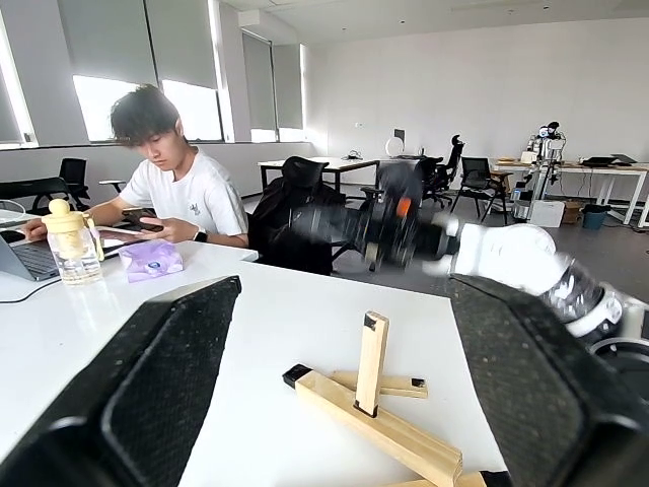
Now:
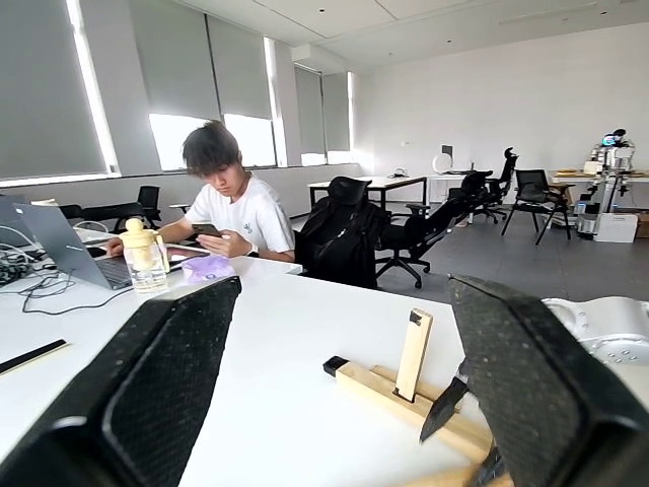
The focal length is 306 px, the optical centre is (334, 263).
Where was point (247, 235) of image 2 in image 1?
[195, 217]
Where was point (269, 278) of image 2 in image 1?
[221, 266]
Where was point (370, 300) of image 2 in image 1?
[332, 288]
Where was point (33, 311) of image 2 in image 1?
out of view
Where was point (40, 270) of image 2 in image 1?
out of view
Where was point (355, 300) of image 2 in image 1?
[316, 289]
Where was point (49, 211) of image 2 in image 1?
out of view
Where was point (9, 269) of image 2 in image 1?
out of view
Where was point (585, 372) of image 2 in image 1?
on the gripper
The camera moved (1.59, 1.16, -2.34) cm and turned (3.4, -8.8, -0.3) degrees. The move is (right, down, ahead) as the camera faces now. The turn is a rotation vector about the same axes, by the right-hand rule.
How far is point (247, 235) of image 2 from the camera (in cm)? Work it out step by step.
Same point in image 1: (195, 217)
Lens distortion: small
Corrected for the turn = (195, 217) rotated by (-3.4, 8.8, 0.3) degrees = (249, 237)
Parallax in x = 249 - 247 = 2 px, too small to triangulate
Depth by eye: about 120.0 cm
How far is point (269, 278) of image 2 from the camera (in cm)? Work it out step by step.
Same point in image 1: (221, 266)
Lens distortion: small
Corrected for the turn = (221, 266) rotated by (-3.4, 8.8, 0.3) degrees = (272, 283)
Parallax in y = 283 - 278 = 5 px, too small to triangulate
Depth by eye: about 80.8 cm
